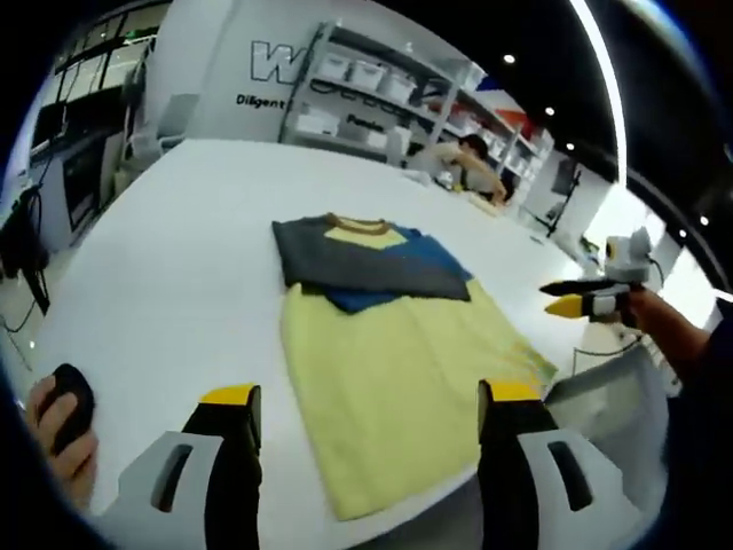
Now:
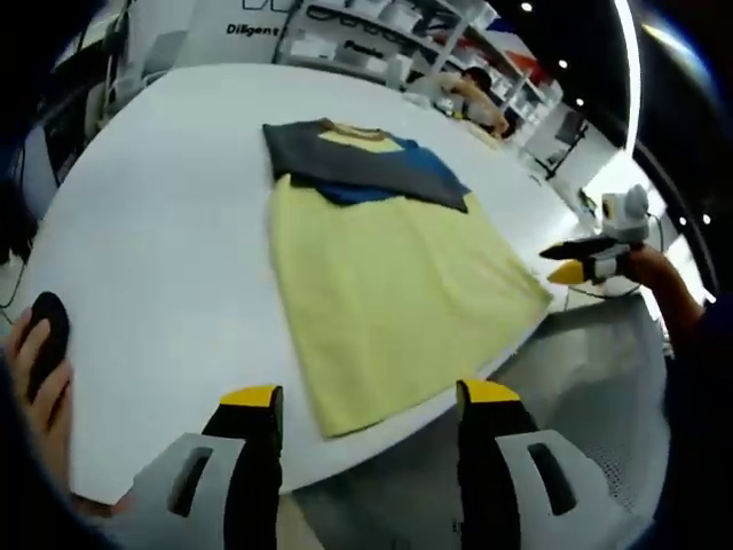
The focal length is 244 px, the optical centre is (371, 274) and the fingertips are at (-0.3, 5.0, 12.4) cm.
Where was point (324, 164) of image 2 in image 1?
[332, 269]
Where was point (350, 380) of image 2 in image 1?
[360, 471]
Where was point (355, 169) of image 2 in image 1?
[361, 272]
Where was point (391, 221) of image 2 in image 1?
[397, 324]
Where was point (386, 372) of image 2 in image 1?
[393, 466]
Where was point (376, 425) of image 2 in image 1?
[384, 509]
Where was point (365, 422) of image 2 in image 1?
[375, 506]
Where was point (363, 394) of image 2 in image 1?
[372, 482]
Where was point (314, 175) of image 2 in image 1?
[323, 283]
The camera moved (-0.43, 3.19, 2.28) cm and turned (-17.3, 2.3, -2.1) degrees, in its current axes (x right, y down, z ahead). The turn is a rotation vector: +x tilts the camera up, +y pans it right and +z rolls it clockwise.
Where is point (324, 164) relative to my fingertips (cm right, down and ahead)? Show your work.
Match in image 1: (332, 269)
Lens distortion: too large to triangulate
Depth ≈ 26.7 cm
Right of the camera ≈ -5.6 cm
Down from the camera ≈ -13.1 cm
From the fingertips = (right, down, depth) − fingertips = (-5.6, -13.1, 26.7) − (-0.3, 5.0, 12.4) = (-5.3, -18.1, 14.3) cm
Between the fingers? no
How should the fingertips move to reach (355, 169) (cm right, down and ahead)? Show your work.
Match in image 1: (361, 272)
Lens distortion: too large to triangulate
Depth ≈ 29.0 cm
Right of the camera ≈ -2.0 cm
Down from the camera ≈ -13.4 cm
From the fingertips = (right, down, depth) − fingertips = (-2.0, -13.4, 29.0) − (-0.3, 5.0, 12.4) = (-1.7, -18.4, 16.6) cm
Between the fingers? no
